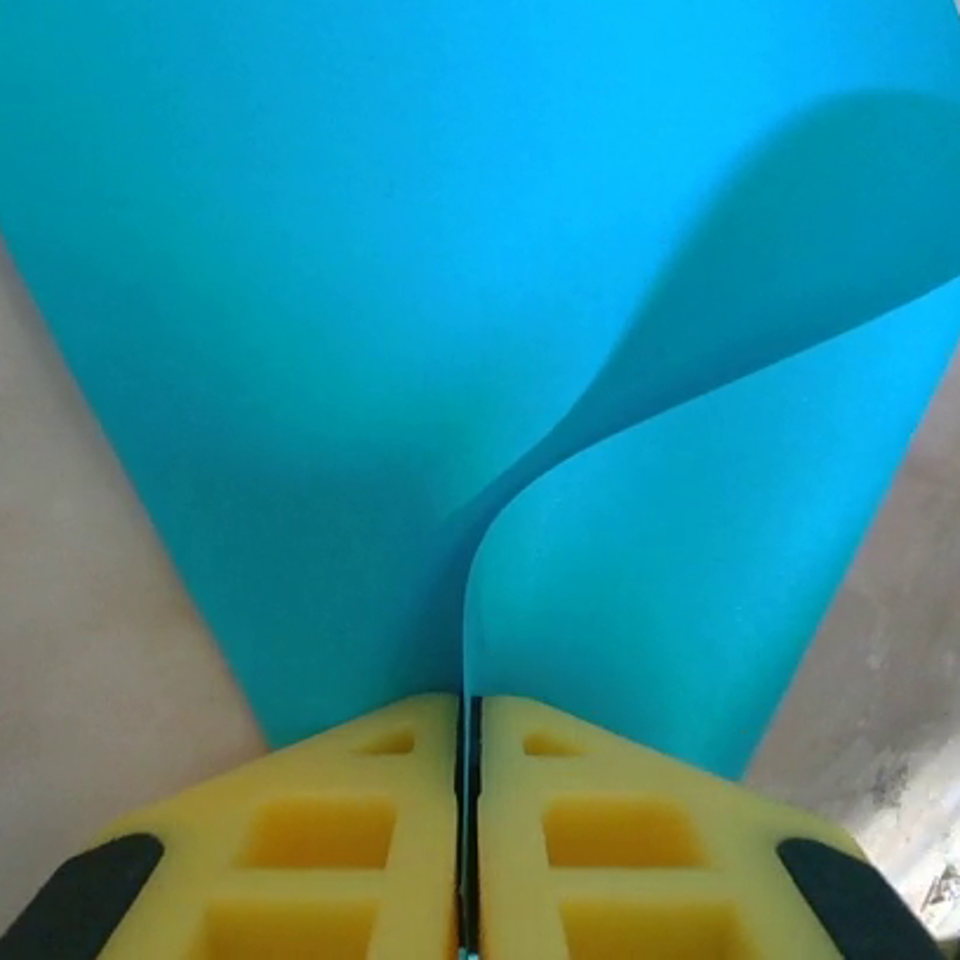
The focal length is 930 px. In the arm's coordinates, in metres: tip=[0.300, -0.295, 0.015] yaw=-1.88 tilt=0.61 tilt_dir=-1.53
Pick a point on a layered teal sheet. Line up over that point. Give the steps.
Layered teal sheet: pixel (507, 212)
Where the gripper would land: (462, 733)
Gap right in the image ≈ 0.003 m
Gap up in the image ≈ 0.052 m
Image right, in the arm's axes = (cos(yaw), sin(yaw)) = (cos(-1.88), sin(-1.88)) = (-0.304, -0.953)
Image up, in the arm's axes = (-sin(yaw), cos(yaw)) = (0.953, -0.304)
Move = gap right · image right + gap up · image up = 0.003 · (-0.304, -0.953) + 0.052 · (0.953, -0.304) = (0.049, -0.019) m
Goal = tip + move = (0.300, -0.295) + (0.049, -0.019) = (0.349, -0.314) m
Distance to move = √(0.049² + (-0.019)²) = 0.053 m
Already lined up (within 0.02 m)? 0.053 ≥ 0.02, so no
